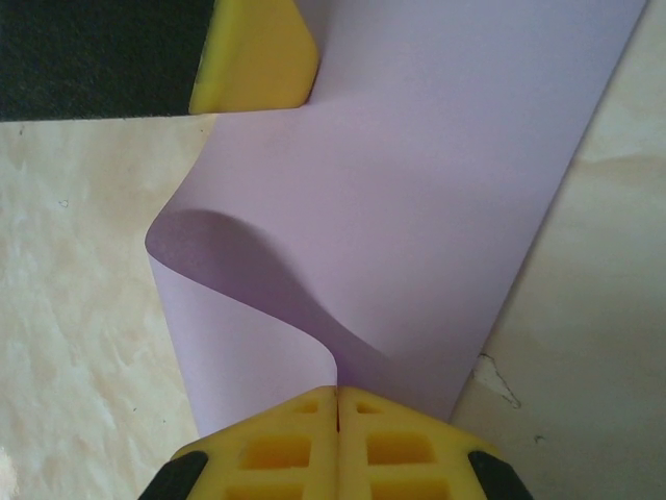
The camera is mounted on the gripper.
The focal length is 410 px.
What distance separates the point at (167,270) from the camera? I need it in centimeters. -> 12.5 cm.
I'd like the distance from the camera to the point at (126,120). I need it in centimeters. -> 15.3 cm.
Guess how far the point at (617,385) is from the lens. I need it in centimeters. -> 7.2 cm.
